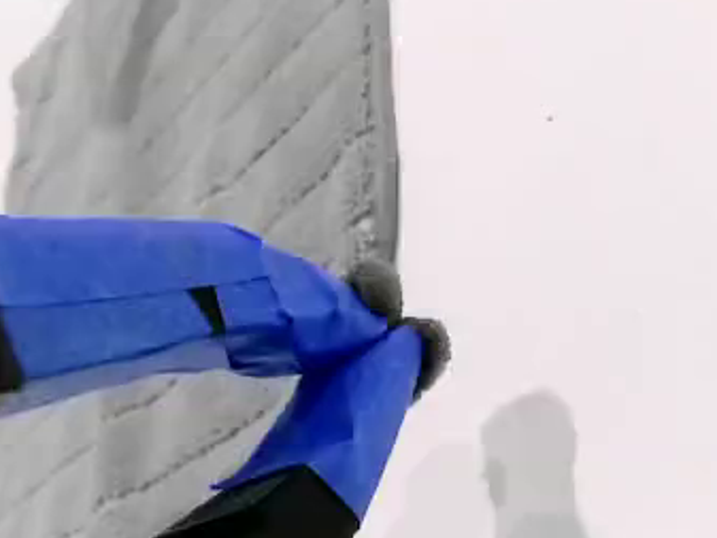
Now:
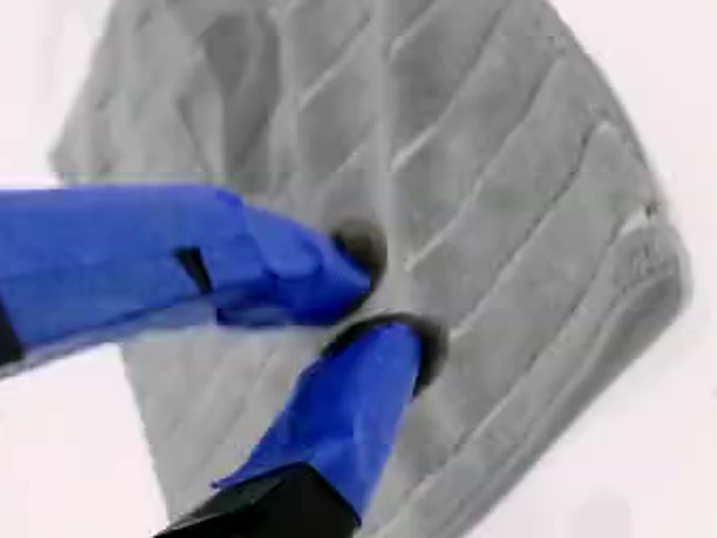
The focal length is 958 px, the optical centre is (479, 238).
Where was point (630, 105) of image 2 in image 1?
[392, 152]
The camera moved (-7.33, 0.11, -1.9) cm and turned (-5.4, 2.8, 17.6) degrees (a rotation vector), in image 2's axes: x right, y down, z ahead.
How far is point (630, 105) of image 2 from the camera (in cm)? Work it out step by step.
Match in image 1: (392, 152)
Lens distortion: small
With the camera's turn undone = (392, 152) rotated by (5.4, -2.8, -17.6) degrees = (308, 99)
Disparity in x = 308 - 630 = -322 px
Pixels from centre = 308 - 479 = -171 px
Depth = (focal length × move right - pixels from centre × move ahead) / disparity = (958 × (-7.33) - (-171) × (-1.9)) / (-322) = (-7022.14 - 324.9) / (-322) = -7347.04 / (-322) = 22.8 cm
